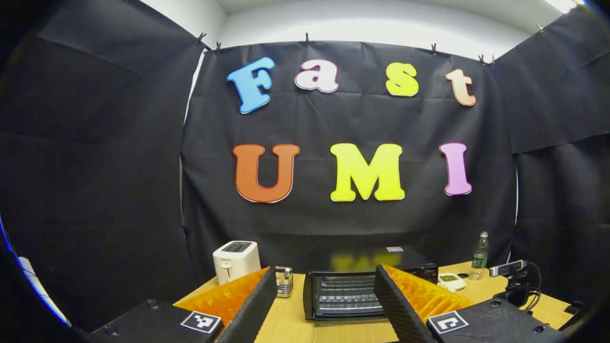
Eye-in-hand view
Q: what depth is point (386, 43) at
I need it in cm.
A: 103.8
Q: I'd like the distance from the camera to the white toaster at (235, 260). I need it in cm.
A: 59.5
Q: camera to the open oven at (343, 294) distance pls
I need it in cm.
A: 52.6
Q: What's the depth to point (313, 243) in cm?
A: 89.0
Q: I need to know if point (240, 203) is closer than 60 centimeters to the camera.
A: no
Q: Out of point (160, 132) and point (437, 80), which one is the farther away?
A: point (437, 80)
